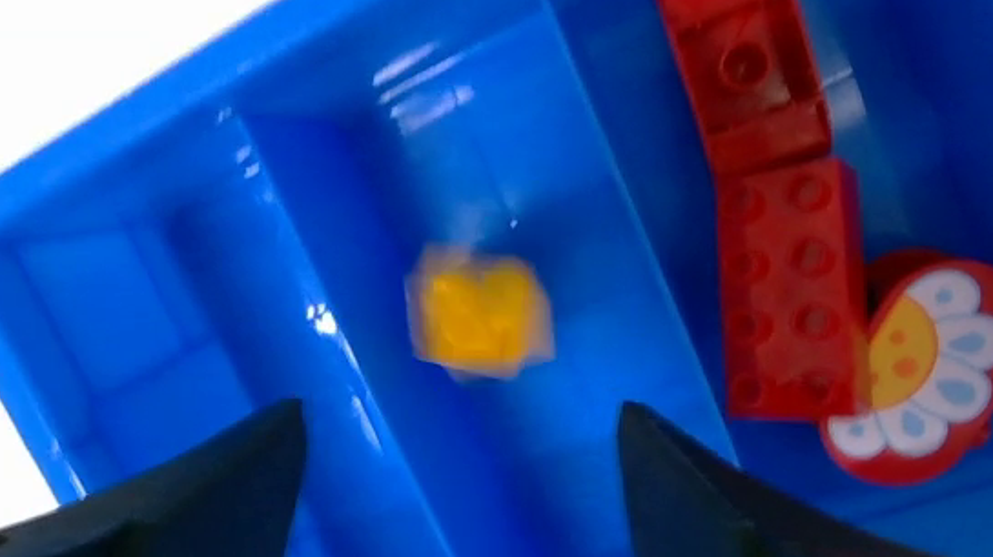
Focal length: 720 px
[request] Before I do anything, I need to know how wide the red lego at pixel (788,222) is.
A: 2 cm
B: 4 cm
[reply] B
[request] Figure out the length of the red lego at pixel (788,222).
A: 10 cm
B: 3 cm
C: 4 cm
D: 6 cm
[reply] D
